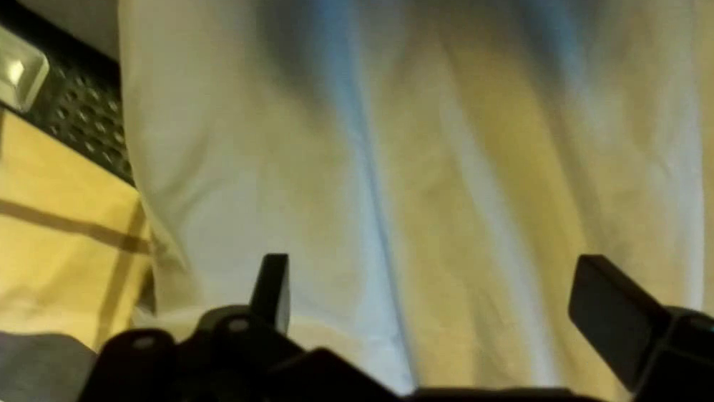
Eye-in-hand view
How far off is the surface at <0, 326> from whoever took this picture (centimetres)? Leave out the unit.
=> 30.8
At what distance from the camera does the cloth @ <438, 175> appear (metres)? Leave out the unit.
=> 0.279
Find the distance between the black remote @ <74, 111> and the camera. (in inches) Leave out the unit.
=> 10.0
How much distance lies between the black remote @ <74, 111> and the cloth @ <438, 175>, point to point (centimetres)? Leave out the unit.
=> 18.7
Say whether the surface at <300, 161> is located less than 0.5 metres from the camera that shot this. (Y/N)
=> Y
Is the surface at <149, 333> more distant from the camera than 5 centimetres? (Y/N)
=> Y
